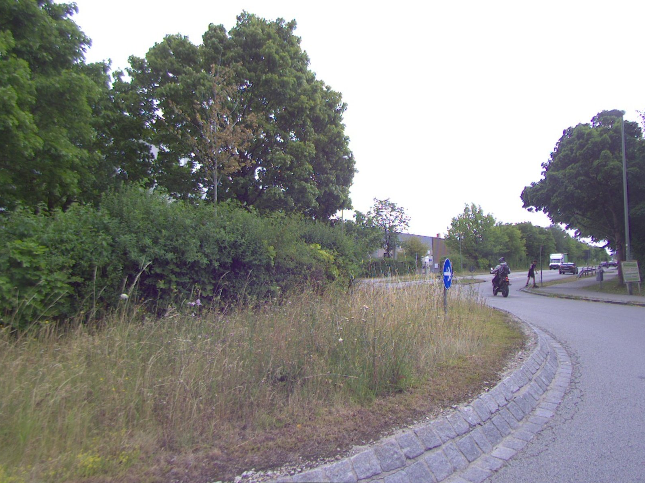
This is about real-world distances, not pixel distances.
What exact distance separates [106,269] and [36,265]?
817mm

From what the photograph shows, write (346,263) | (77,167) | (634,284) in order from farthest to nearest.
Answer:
(634,284), (77,167), (346,263)

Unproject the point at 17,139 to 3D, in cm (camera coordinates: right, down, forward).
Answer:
(-499, -161, 639)

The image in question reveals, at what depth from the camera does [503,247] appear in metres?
73.4

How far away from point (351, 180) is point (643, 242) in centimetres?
1813

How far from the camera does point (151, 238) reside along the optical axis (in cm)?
617

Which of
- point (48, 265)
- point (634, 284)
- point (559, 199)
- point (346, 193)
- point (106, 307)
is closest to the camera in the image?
point (48, 265)

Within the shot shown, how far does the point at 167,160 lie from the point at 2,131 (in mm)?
10208

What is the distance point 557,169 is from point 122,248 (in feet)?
74.7

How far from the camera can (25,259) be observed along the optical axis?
505cm

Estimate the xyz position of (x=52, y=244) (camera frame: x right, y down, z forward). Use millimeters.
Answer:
(-3802, 40, 5510)

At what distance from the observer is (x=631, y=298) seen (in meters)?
15.2

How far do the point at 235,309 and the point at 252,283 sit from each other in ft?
2.36

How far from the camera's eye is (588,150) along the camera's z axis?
21.2 metres

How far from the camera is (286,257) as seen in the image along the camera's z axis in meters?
7.25

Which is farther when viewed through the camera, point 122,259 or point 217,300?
point 217,300

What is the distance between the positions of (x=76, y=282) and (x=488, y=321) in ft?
22.2

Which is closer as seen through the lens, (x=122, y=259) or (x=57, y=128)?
(x=122, y=259)

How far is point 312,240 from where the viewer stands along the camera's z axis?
31.7ft

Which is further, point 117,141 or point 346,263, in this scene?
point 117,141

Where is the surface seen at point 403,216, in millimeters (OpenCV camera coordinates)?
(10088, -3015, 50048)

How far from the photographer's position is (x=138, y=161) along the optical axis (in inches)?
577

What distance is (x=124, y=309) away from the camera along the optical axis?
19.3 feet
